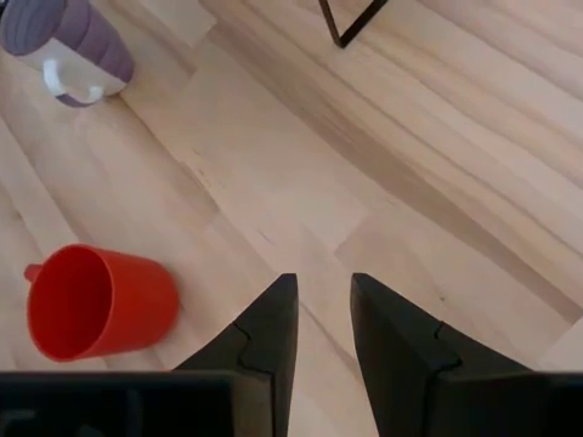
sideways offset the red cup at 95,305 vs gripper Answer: From here, 0.187 m left.
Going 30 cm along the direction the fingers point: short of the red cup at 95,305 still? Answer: No.
